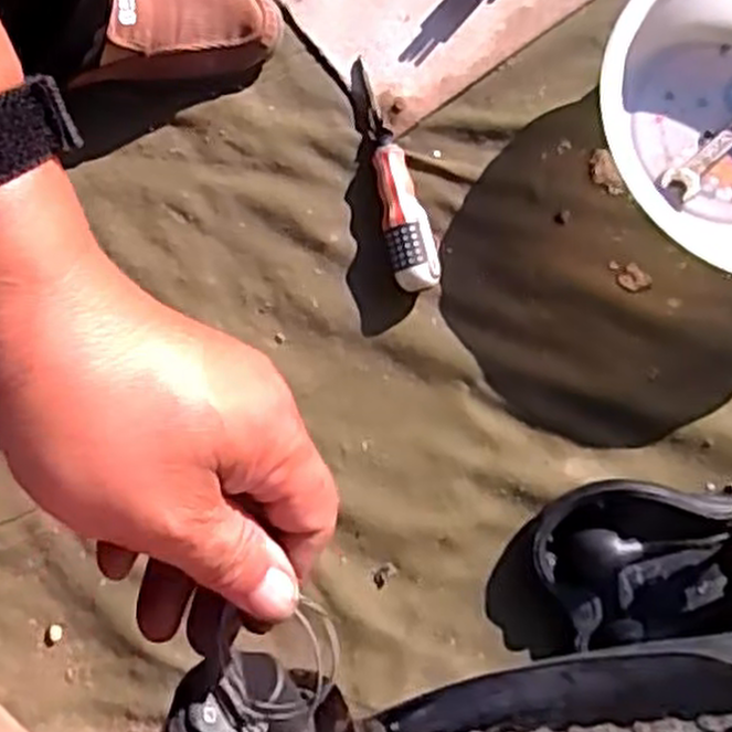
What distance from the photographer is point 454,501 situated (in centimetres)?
67.9

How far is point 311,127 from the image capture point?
26.26 inches

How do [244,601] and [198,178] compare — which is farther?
[198,178]

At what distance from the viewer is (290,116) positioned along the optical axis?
0.665 m

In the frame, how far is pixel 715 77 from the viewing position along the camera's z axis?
685 millimetres

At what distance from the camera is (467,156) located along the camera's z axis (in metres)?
0.678

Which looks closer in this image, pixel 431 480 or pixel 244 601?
pixel 244 601

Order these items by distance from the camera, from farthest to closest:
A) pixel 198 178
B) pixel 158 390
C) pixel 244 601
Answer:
pixel 198 178, pixel 244 601, pixel 158 390

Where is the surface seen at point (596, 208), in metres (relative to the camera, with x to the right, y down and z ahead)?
(0.179, -0.127, 0.686)

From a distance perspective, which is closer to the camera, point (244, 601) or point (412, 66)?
point (244, 601)

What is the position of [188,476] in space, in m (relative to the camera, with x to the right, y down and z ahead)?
(-0.049, 0.029, 0.235)

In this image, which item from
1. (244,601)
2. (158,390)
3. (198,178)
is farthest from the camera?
(198,178)

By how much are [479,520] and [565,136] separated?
0.304m

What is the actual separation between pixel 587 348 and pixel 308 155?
263 mm

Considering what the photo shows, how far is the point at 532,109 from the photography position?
0.679 meters

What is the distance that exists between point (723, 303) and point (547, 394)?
154 millimetres

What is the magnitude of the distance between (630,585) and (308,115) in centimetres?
42.1

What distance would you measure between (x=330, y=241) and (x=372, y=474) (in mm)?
180

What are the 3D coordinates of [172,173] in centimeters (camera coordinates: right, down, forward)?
(-15.5, -15.4, 65.8)

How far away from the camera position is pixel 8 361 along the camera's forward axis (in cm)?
21.6

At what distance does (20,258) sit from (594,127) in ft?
1.859

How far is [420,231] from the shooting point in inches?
25.58

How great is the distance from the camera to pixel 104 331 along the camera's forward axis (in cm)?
22.3
